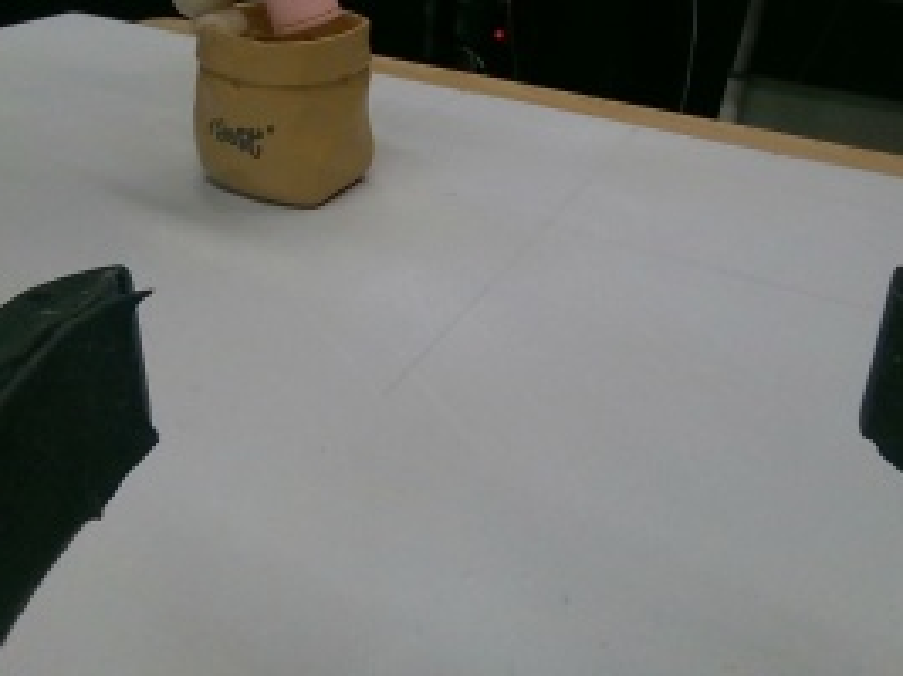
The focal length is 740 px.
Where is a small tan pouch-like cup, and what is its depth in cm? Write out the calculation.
Pixel: (282, 92)
Edge pixels: (197, 104), (366, 104)
Apparent span = 366 - 197 = 169 px
True span ≈ 7.6 cm
Distance = focal length * true span / apparent span = 740 * 7.6 / 169 = 33.3 cm
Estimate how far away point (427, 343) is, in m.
0.253
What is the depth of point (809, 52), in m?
1.534
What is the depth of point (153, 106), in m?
0.449
